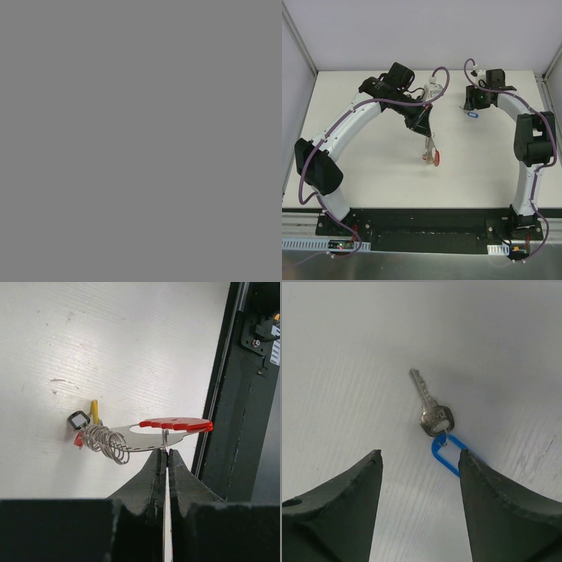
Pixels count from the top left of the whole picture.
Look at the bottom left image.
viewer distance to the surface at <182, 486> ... 0.088 meters.
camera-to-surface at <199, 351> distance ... 0.416 meters.
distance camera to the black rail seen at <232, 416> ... 0.448 meters.
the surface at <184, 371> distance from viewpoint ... 0.409 meters.
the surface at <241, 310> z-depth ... 0.444 meters.
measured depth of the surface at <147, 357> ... 0.385 meters.
